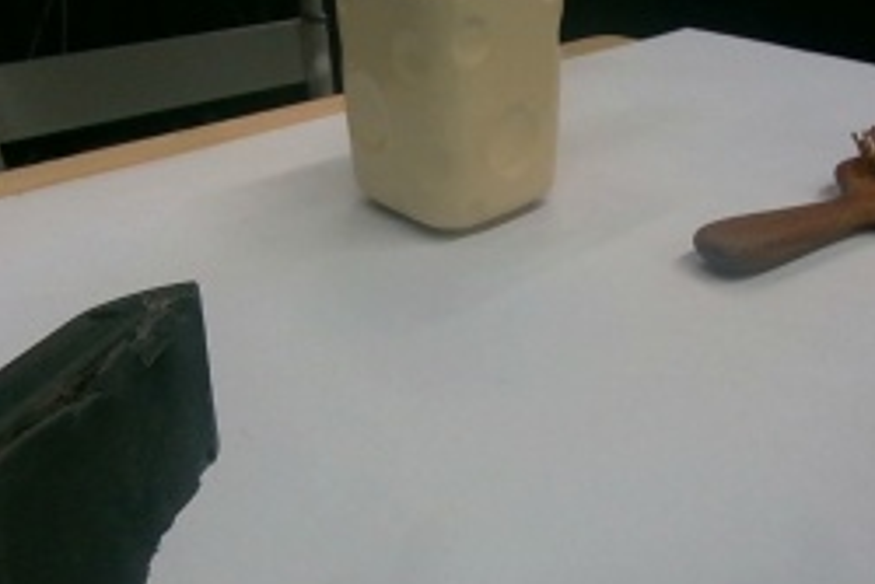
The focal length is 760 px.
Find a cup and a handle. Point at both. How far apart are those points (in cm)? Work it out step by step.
Cup: at (449, 19), depth ≈ 29.9 cm
Handle: at (747, 243), depth ≈ 32.1 cm
Offset in the image plane ≈ 15.1 cm
Depth offset = 32.1 − 29.9 = 2.2 cm
Straight-line distance = √(offset in the image plane² + depth offset²) = √(15.1² + 2.2²) = 15.3 cm
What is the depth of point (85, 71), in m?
1.567
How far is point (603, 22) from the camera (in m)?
1.418
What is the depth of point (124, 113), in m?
1.655
